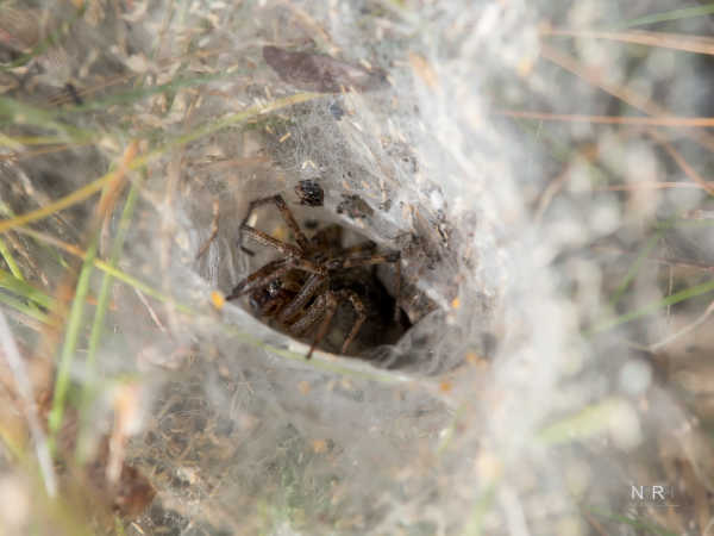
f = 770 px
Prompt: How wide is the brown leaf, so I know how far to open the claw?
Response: 0.7 cm.

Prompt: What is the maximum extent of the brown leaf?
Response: 2.3 cm.

